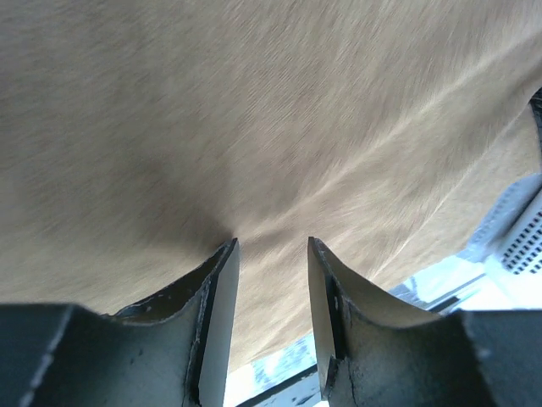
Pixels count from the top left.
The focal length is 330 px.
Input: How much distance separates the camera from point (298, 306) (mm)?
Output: 231
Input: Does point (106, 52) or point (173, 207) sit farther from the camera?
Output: point (173, 207)
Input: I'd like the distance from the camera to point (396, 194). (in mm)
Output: 209
